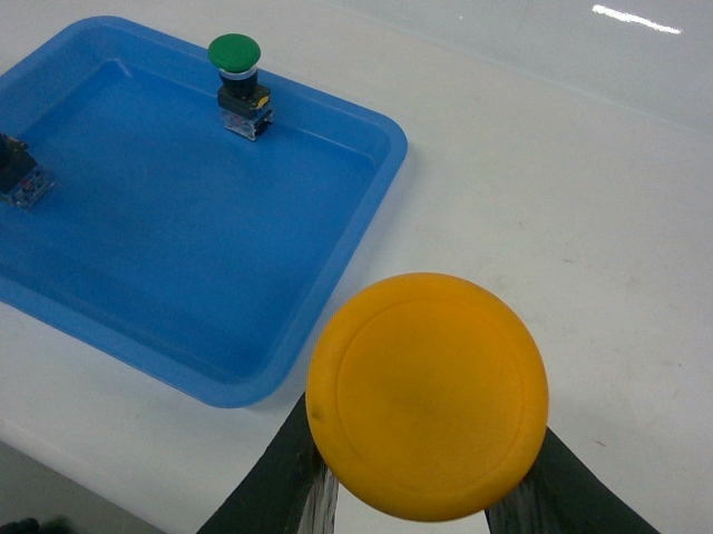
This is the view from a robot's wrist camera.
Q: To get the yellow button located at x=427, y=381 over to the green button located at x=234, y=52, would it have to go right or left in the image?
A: left
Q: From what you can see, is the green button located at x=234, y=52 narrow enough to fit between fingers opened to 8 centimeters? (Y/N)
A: Y
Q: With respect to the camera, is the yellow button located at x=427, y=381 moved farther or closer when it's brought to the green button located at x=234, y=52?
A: farther
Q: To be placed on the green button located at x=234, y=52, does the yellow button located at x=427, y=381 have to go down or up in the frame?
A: up
